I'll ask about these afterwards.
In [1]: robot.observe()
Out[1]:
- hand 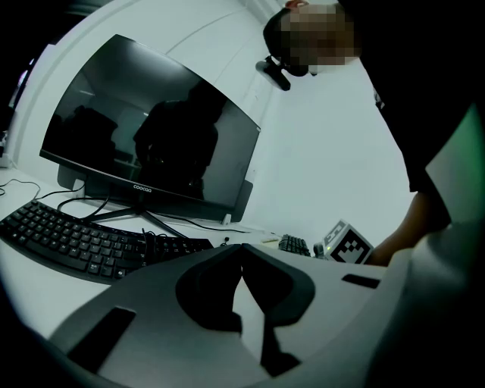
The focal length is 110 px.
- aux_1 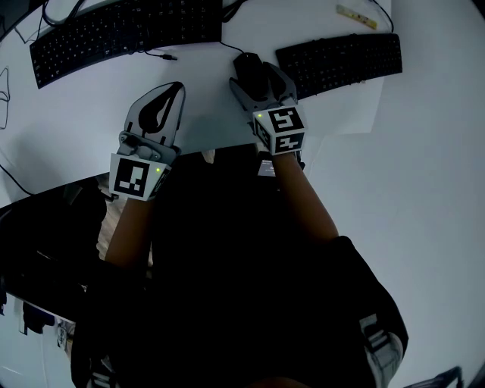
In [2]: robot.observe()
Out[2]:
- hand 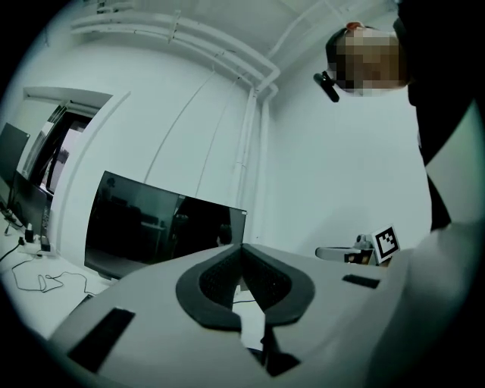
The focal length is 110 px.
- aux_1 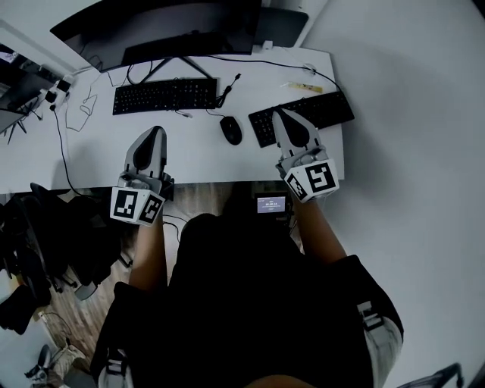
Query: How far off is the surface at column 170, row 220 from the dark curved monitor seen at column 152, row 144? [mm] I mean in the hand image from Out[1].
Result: Approximately 250 millimeters
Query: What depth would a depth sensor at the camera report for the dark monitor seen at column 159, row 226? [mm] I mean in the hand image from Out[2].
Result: Approximately 343 millimeters
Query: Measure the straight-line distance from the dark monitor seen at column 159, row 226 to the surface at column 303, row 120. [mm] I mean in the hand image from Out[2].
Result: Approximately 1431 millimeters
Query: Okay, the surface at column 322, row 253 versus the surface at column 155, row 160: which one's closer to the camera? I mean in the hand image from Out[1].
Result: The surface at column 322, row 253
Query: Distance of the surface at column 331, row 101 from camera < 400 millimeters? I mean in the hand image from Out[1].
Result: No
